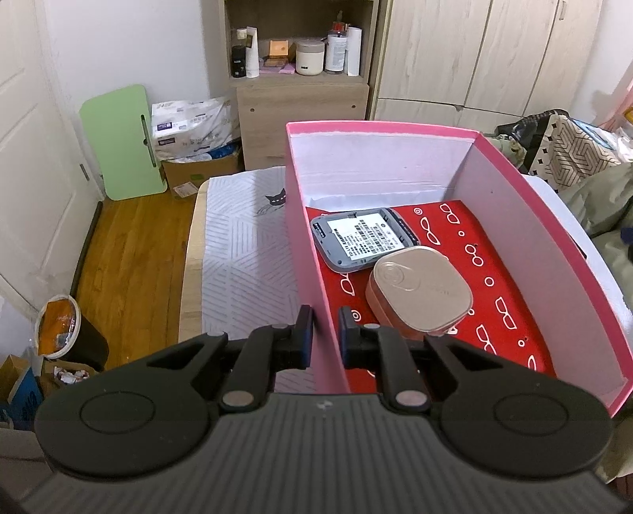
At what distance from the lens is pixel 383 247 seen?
269 millimetres

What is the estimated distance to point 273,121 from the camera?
1.002 m

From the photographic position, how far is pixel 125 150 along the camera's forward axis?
1184 mm

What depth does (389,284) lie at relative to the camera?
223 millimetres

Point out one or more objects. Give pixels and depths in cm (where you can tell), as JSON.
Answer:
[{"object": "green board", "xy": [119, 142], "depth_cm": 115.4}, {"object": "rose-gold square case", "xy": [421, 291], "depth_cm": 22.4}, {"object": "olive coat", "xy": [605, 206]}, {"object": "pink box", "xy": [305, 253]}, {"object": "striped tablecloth", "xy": [241, 257], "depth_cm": 28.7}, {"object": "bin", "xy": [59, 328]}]

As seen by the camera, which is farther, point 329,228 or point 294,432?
point 329,228

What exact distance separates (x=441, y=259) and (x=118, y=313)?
1208mm

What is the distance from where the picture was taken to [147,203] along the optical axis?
1.358m

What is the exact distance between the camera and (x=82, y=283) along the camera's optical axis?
102.8 cm

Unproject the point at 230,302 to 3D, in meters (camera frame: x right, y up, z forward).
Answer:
(-0.083, -0.052, 0.254)

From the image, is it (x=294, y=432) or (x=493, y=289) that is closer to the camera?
(x=294, y=432)

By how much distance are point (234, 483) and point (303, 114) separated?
3.593ft

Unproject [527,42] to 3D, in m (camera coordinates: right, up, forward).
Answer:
(0.850, 0.834, 0.771)

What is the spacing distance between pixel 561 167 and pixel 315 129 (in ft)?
3.012

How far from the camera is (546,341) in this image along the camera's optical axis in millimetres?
208

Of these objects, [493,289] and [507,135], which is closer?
[493,289]

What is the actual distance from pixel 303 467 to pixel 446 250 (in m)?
0.277

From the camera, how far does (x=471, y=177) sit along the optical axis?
30.7 centimetres
